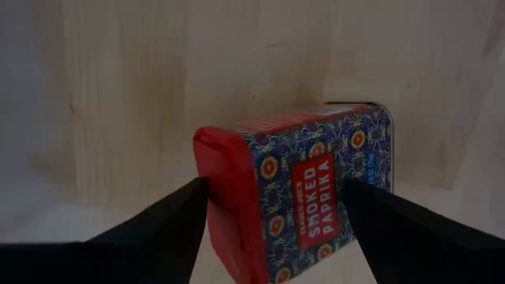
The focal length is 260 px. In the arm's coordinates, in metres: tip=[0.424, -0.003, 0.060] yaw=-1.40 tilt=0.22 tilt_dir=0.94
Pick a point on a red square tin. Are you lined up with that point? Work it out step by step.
Red square tin: pixel (308, 198)
Spot straight below the gripper: (277, 188)
Offset right in the picture ≈ 0.012 m
Offset up in the picture ≈ 0.000 m
Picture right, in the arm's axes = (cos(yaw), sin(yaw)) = (cos(-1.40), sin(-1.40)) = (0.170, -0.985)
Picture up, in the arm's axes = (-sin(yaw), cos(yaw)) = (0.985, 0.170)
Move = offset right × picture right + offset up × picture up = 0.012 × (0.170, -0.985) + 0.000 × (0.985, 0.170) = (0.002, -0.012) m
Target = tip + move = (0.424, -0.003) + (0.002, -0.012) = (0.426, -0.015) m
Distance to move = √(0.002² + (-0.012)²) = 0.012 m
Lined up (within 0.02 m)? 0.012 < 0.02, so yes
